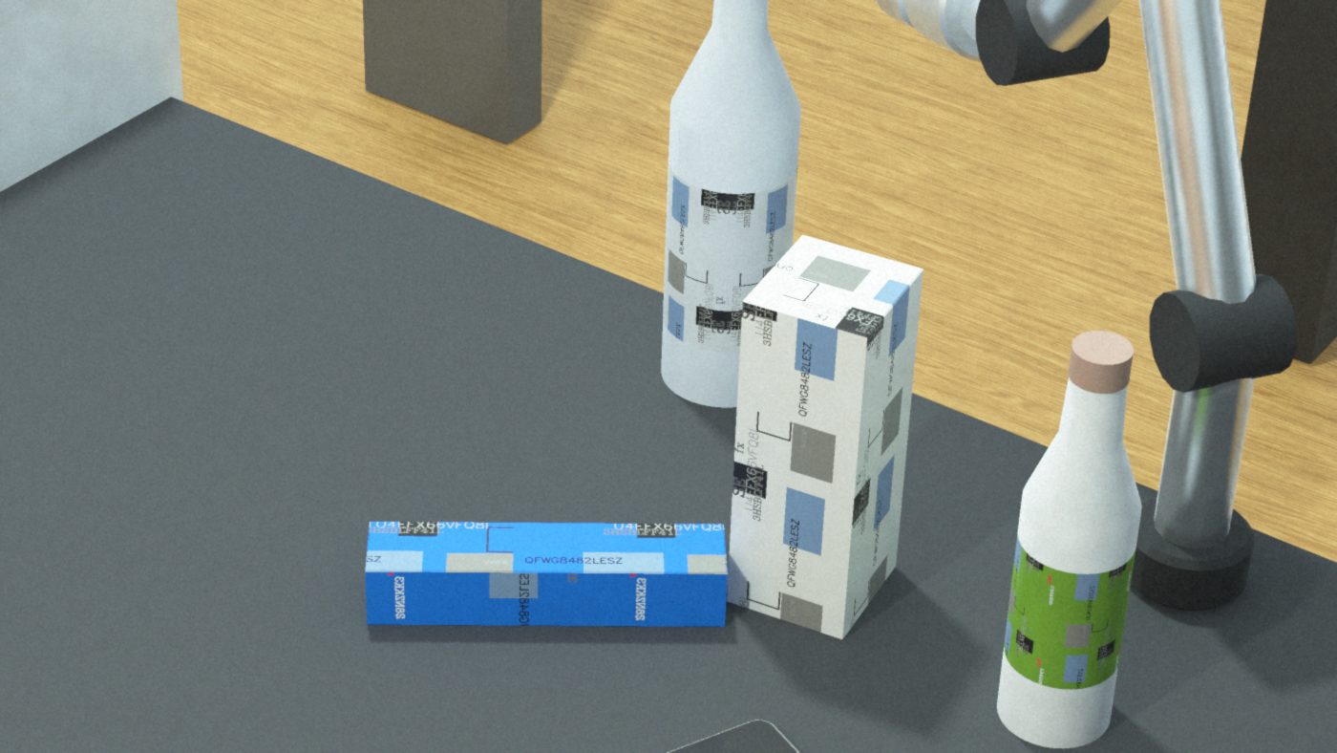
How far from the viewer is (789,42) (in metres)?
3.625

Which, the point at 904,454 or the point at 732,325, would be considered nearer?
the point at 904,454

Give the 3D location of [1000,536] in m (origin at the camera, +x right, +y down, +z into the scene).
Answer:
(0.190, 0.092, 1.702)

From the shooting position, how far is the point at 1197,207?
155.9 centimetres

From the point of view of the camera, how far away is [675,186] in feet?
5.701

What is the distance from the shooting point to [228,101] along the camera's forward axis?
346.0 centimetres

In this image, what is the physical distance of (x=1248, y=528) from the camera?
1658 millimetres

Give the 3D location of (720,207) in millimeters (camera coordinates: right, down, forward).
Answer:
(30, -98, 1723)

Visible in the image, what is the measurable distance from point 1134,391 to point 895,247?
349 mm

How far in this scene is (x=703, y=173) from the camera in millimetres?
1715

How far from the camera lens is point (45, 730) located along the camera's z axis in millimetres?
1539

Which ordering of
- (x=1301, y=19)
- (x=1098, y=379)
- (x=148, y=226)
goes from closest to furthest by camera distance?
(x=1098, y=379)
(x=148, y=226)
(x=1301, y=19)

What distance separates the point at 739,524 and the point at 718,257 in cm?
19.9

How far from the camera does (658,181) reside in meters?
3.339

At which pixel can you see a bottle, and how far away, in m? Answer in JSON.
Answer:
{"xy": [1073, 560], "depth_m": 1.483}

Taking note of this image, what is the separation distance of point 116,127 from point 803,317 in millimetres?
717

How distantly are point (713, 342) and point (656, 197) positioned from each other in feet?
5.070

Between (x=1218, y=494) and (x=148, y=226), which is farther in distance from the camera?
(x=148, y=226)
